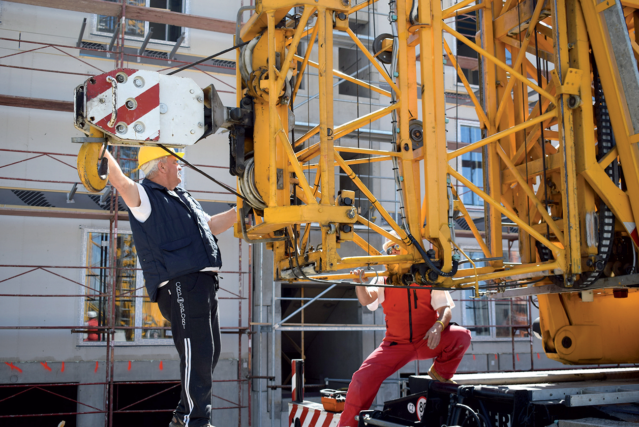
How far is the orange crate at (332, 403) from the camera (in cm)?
634.4
